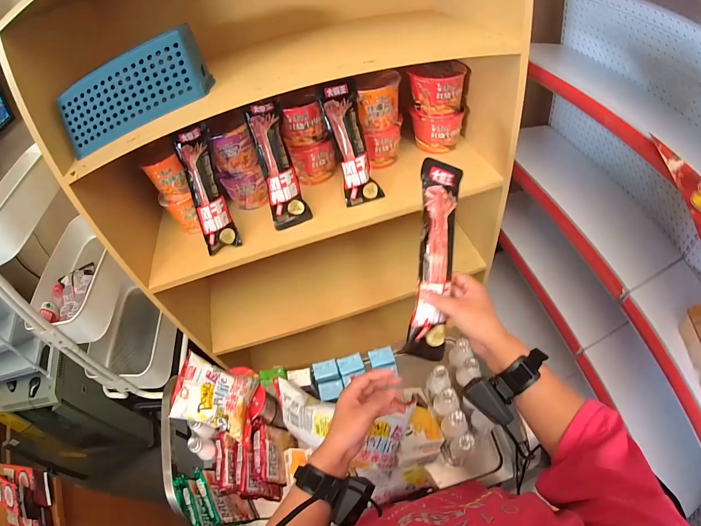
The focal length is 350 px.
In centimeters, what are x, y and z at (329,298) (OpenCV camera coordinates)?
(-5.8, 9.8, 95.7)

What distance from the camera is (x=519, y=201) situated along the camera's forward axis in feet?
3.687

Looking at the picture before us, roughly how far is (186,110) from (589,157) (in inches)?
45.63

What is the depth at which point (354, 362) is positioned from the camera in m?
0.691

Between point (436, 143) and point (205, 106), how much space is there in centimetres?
54.1

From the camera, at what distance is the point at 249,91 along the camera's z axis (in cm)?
44.1

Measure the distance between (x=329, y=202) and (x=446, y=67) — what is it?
0.412 m

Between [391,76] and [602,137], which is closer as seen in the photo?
[391,76]

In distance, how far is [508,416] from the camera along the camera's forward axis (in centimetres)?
34.8

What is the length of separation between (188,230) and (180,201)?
94 millimetres

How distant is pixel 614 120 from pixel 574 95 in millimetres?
119

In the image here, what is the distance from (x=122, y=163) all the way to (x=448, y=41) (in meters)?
0.756

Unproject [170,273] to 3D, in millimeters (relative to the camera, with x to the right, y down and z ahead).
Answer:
(-411, 28, 708)

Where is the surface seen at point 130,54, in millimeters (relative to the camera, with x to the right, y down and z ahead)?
(-357, -313, 383)

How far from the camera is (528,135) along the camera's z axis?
1155 millimetres

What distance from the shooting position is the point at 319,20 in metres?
0.647

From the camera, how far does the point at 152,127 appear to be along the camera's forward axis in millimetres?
430

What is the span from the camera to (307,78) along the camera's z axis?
439mm

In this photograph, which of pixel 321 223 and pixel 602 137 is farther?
pixel 602 137

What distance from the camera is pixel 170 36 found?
0.390 m
